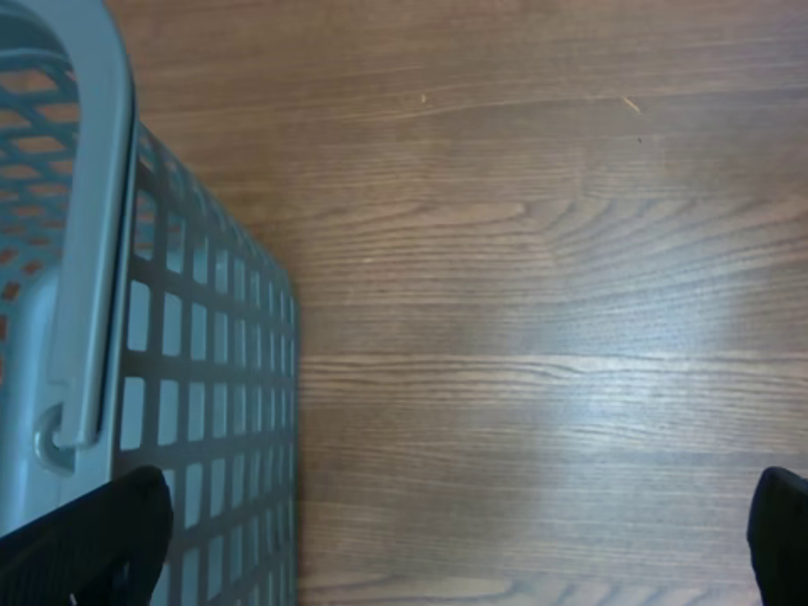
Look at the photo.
How far in front of the end effector tip, along its axis, is the grey basket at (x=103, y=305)?
A: 22.0 centimetres
B: 7.0 centimetres
C: 4.0 centimetres
D: 12.4 centimetres
B
Relative to the gripper, how far over to the left or right is the grey basket?
A: 10.0 centimetres to the right
B: 10.0 centimetres to the left
B
In the gripper frame, how far must I translate up or down so I'm aligned with the grey basket in cm?
0.3 centimetres up
